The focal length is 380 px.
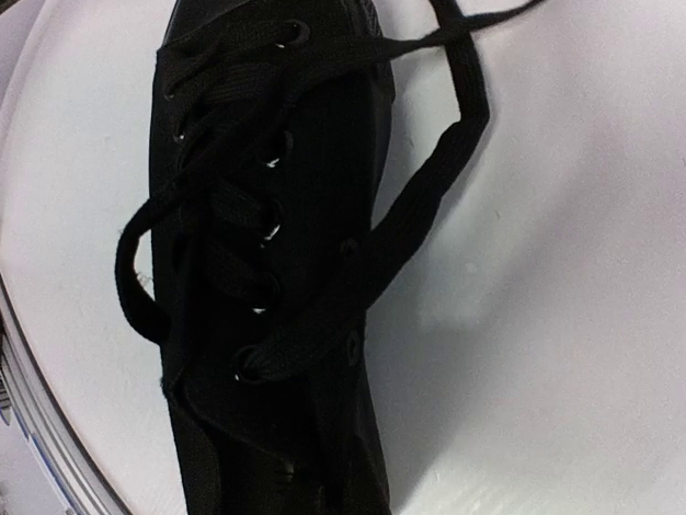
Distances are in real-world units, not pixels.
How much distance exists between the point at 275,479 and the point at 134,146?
178mm

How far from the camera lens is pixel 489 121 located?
0.353ft

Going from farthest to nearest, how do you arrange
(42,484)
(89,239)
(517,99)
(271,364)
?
(42,484) → (89,239) → (517,99) → (271,364)

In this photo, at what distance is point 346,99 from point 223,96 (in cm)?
3.5

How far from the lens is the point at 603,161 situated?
0.093 metres

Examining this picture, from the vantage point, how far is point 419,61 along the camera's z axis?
0.382 feet

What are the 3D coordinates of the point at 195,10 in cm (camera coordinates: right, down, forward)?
(-5.5, -9.2, 11.3)

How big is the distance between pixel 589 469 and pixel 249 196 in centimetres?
13.4

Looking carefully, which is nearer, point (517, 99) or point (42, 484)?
point (517, 99)

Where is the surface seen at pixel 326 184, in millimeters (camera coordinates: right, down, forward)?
(-4, -18, 92)

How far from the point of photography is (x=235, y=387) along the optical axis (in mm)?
85

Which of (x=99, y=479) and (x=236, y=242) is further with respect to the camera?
(x=99, y=479)

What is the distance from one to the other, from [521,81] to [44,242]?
1.051 ft

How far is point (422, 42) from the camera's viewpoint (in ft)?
0.372

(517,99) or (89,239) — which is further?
(89,239)

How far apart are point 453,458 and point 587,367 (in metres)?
0.053

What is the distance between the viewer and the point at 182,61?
10.4 centimetres

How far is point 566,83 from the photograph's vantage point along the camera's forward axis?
0.097 m

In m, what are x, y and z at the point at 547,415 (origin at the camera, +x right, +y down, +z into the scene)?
(0.064, 0.049, 0.099)

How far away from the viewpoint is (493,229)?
108mm

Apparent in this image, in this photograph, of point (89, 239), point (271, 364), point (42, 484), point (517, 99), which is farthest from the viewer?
point (42, 484)

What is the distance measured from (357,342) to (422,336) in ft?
0.104

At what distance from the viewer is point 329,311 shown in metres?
0.087
